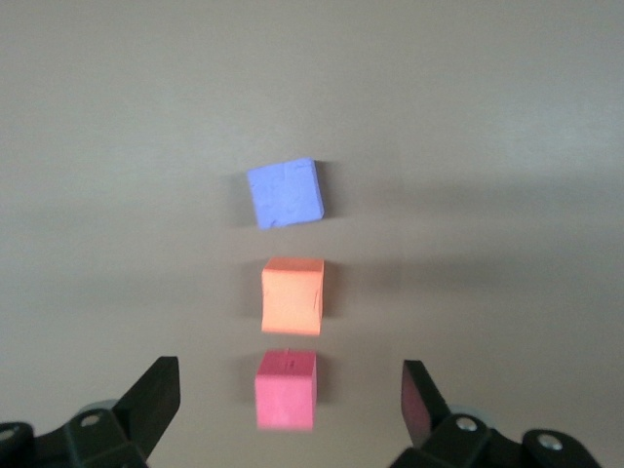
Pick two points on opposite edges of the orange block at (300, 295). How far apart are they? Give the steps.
Real size ~ 5.8 cm
Endpoints: (263, 294), (322, 297)
Size in the image = sqrt((322 - 263)**2 + (297 - 294)**2) = 59 px
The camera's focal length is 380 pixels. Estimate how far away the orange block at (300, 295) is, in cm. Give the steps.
Depth = focal length * real size / size in the image = 380 * 5.8 / 59 = 37.4 cm
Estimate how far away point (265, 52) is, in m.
0.390
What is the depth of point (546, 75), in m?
0.376
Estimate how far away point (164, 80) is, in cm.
40.1
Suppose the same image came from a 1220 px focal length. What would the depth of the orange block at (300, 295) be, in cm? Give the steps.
Depth = focal length * real size / size in the image = 1220 * 5.8 / 59 = 119.9 cm
